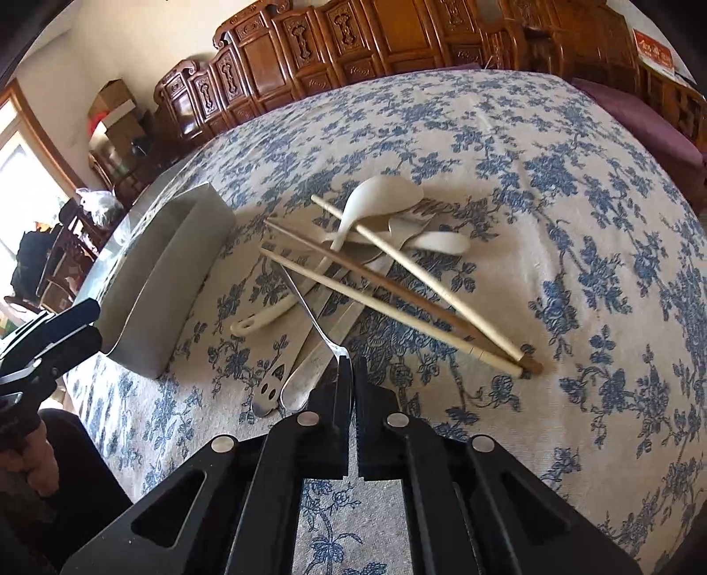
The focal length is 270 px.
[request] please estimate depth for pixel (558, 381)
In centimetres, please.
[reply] About 10.0cm.
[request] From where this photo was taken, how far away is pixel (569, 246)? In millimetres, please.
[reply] I'd estimate 132mm.
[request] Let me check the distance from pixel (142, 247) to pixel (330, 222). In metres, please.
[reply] The distance is about 0.250m.
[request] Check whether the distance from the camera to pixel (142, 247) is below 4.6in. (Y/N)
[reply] N
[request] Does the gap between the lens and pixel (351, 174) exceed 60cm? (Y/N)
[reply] N
